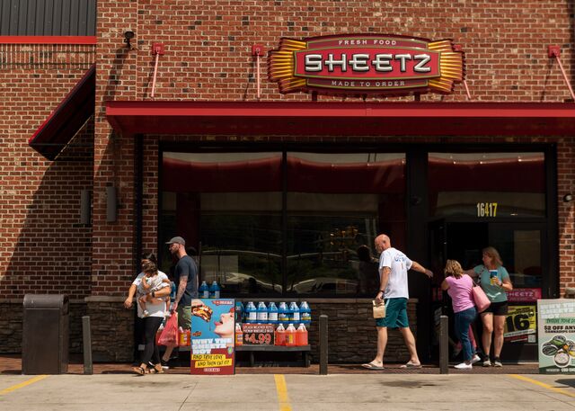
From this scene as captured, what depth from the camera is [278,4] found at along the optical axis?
41.6 ft

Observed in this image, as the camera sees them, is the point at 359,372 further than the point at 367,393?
Yes

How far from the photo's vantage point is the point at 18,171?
13.8 metres

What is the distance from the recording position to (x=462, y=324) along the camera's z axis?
11.5 metres

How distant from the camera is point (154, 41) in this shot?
12.6 m

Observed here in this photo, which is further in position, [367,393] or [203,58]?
[203,58]

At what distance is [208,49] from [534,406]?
7.53 m

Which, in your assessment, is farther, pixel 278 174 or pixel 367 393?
pixel 278 174

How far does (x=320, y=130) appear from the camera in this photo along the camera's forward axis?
12211 mm

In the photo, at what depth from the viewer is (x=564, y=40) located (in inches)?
502

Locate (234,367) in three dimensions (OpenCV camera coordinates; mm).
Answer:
(-742, 2284, 10953)

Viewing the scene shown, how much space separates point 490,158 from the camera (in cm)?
1271

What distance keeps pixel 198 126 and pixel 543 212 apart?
18.8 feet

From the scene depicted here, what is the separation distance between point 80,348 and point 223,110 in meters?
5.12

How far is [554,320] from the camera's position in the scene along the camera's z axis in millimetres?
10547

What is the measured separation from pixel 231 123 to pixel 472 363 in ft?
16.9

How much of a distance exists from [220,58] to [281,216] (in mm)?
2751

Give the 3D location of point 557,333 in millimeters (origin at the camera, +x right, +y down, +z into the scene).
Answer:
(3644, 1722, 10469)

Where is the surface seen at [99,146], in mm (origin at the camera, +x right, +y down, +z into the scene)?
(-2963, -934, 12211)

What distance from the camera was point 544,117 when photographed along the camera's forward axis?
11227 millimetres

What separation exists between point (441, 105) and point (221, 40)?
380 cm
